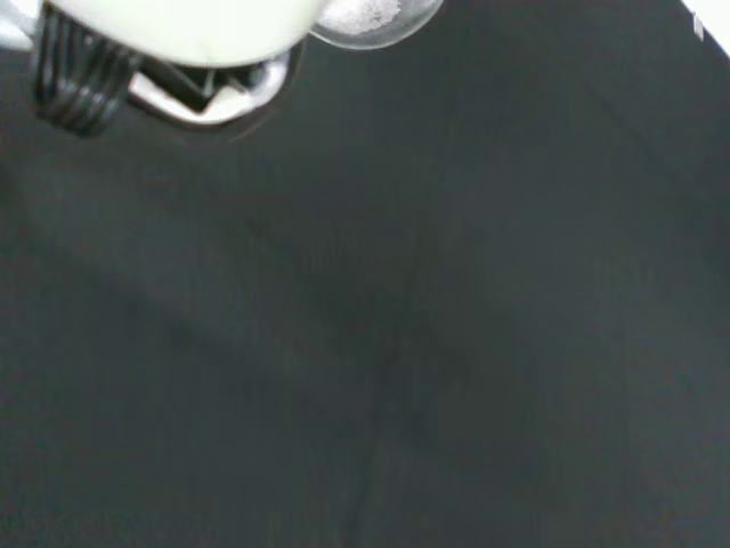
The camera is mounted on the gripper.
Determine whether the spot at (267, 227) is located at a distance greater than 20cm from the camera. yep
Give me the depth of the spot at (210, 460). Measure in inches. ~12.4in
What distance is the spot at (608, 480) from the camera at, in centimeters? ~49.2cm
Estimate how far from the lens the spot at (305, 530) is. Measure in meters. ~0.332m
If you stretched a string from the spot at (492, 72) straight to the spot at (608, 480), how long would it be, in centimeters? ~32.7cm
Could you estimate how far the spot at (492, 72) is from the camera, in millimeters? ~574mm
